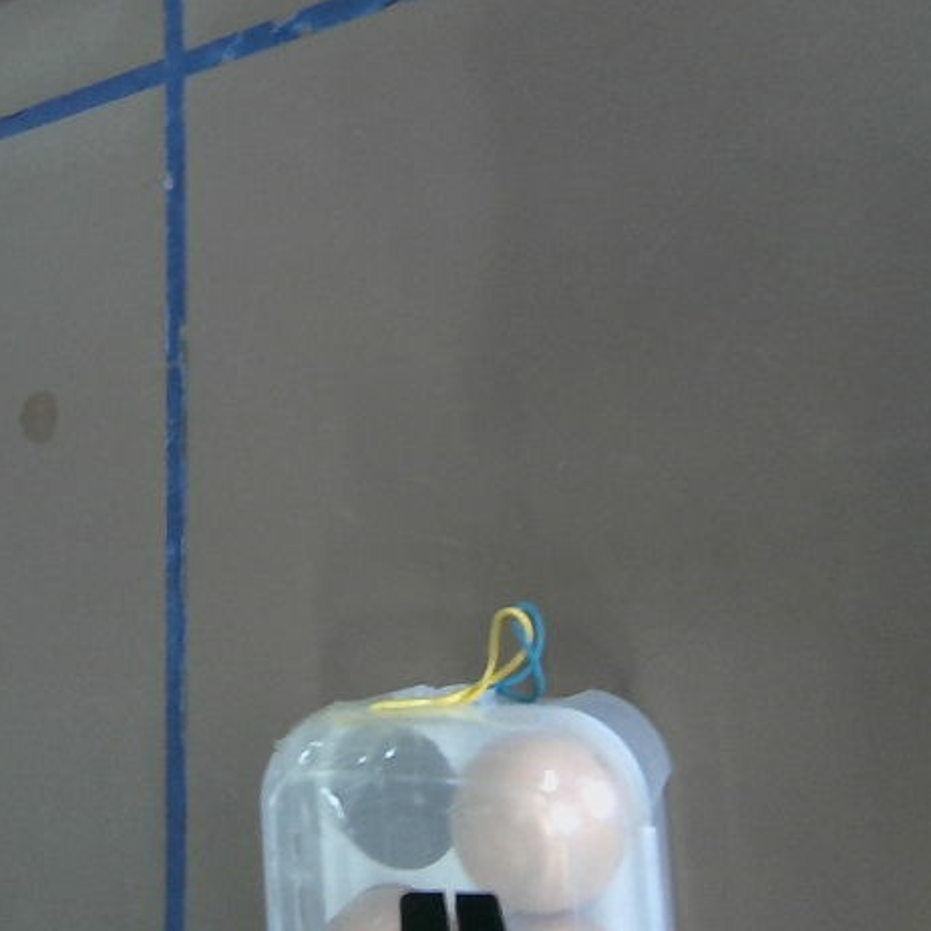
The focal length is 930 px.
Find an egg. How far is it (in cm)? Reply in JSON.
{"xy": [537, 811], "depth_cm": 22.6}
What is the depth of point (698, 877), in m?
0.25
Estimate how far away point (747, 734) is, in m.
0.25
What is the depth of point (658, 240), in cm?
26.5
